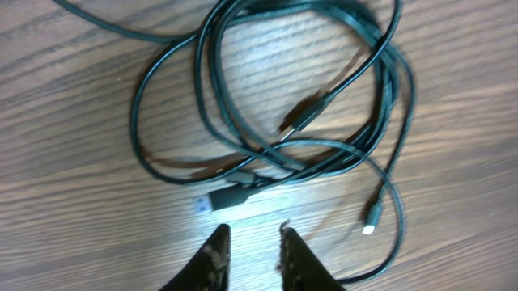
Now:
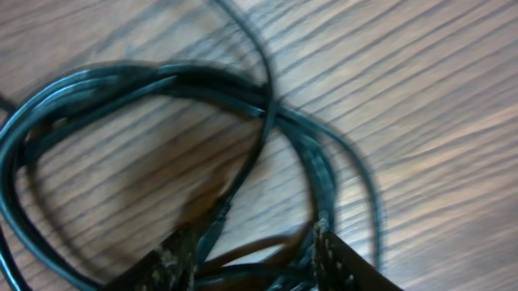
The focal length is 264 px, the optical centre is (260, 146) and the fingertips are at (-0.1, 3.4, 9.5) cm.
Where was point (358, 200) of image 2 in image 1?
[397, 119]
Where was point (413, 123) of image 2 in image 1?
[447, 79]
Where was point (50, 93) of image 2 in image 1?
out of view
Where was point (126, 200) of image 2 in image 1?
[264, 78]
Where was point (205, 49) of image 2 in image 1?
out of view
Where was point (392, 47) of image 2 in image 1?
[458, 23]
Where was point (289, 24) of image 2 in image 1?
out of view
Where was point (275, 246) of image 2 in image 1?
[339, 134]
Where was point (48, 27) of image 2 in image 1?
out of view
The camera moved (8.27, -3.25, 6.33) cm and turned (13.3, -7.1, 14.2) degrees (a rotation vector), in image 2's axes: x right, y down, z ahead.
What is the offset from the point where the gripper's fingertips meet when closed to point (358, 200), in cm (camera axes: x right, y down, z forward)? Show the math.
Match in image 1: (397, 119)
Lens distortion: small
Corrected for the turn = (397, 119) rotated by (-13.3, 7.1, -14.2) degrees = (435, 141)
Shift in x = 435 − 358 = 77 px
Pixels from centre = 435 − 260 = 175 px
Depth = (focal length × move right − pixels from centre × move ahead) / shift = (264 × 8.27 − 175 × 6.33) / 77 = (2183.28 − 1107.75) / 77 = 1075.53 / 77 = 14.0 cm
Right of the camera = (x − centre x) × depth / focal length = (358 − 260) × 14.0 / 264 = 5.2 cm
Down from the camera = (y − centre y) × depth / focal length = (200 − 146) × 14.0 / 264 = 2.9 cm
Offset = (right, down, depth) − fingertips = (5.2, 2.9, 14.0) − (-0.1, 3.4, 9.5) = (5.3, -0.5, 4.5) cm
Between the fingers? no
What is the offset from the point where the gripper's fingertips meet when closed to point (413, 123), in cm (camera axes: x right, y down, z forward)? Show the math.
Match in image 1: (447, 79)
Lens distortion: small
Corrected for the turn = (447, 79) rotated by (-13.3, 7.1, -14.2) degrees = (472, 89)
Shift in x = 472 − 413 = 59 px
Pixels from centre = 472 − 260 = 212 px
Depth = (focal length × move right − pixels from centre × move ahead) / shift = (264 × 8.27 − 212 × 6.33) / 59 = (2183.28 − 1341.96) / 59 = 841.32 / 59 = 14.3 cm
Right of the camera = (x − centre x) × depth / focal length = (413 − 260) × 14.3 / 264 = 8.3 cm
Down from the camera = (y − centre y) × depth / focal length = (123 − 146) × 14.3 / 264 = -1.2 cm
Offset = (right, down, depth) − fingertips = (8.3, -1.2, 14.3) − (-0.1, 3.4, 9.5) = (8.4, -4.6, 4.8) cm
Between the fingers? no
